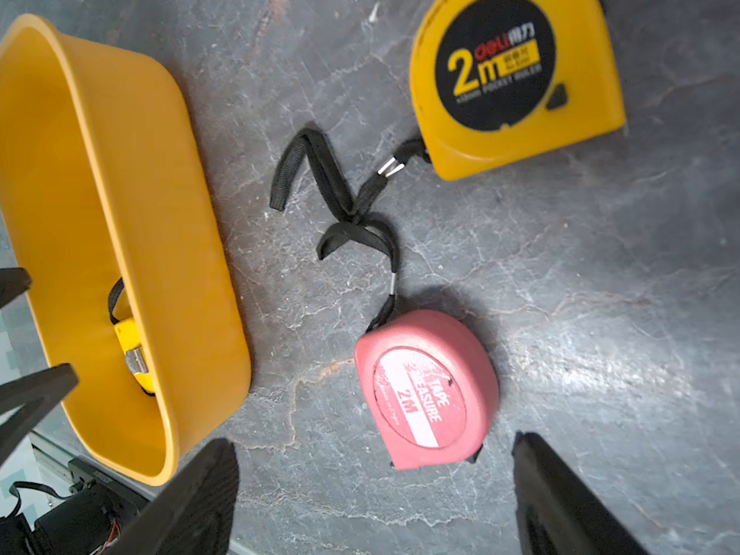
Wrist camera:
1. Robot, how far forward along the tool axis is the round yellow plastic tape measure at <514, 73> from your fingertips in cm? Tell me briefly.
Close to 6.0cm.
2. What is the lateral distance, with direction, from the gripper tips to the round yellow plastic tape measure at <514, 73> in cm? Reply in plain English.
For the round yellow plastic tape measure at <514, 73>: 4.0cm to the right.
3. How far should the hand move laterally to line up with the pink tape measure at <424, 367> in cm? Tell me briefly.
Estimate: 2.0cm to the right.
4. Given the gripper's current pointing direction, how far ahead of the fingertips is the pink tape measure at <424, 367> in cm? Tell me briefly.
6.0cm along the approach axis.
